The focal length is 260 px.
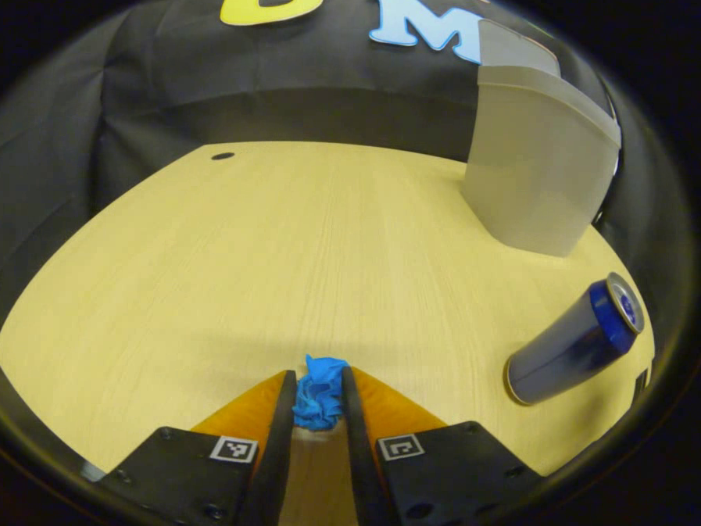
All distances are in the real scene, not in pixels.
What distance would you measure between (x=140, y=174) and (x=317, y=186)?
811mm

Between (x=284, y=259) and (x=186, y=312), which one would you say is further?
(x=284, y=259)

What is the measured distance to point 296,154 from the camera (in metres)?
0.513

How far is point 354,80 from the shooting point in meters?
0.486

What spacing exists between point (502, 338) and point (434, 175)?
0.423 m

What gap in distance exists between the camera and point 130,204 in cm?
30.1

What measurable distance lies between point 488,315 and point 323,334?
159mm

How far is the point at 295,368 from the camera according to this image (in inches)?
6.16

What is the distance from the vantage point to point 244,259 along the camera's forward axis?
0.763 ft

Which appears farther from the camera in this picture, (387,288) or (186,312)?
(387,288)

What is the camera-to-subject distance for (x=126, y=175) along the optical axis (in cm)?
62.3

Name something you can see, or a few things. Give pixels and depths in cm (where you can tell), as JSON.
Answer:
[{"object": "wooden desktop", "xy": [252, 252], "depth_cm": 24.3}, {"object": "blue pop can", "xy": [571, 344]}, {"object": "grey bin", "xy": [538, 166]}, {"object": "blue crumpled paper", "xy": [319, 403], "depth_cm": 11.9}]

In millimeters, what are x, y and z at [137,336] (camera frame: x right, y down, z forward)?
(-176, 71, 144)

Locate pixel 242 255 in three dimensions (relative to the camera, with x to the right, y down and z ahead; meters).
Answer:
(-0.110, -0.010, 0.238)

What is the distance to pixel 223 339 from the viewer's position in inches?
6.41

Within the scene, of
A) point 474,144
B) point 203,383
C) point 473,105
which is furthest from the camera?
point 473,105

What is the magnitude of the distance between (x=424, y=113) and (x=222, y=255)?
2.141ft

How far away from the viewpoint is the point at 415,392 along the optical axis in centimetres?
15.1
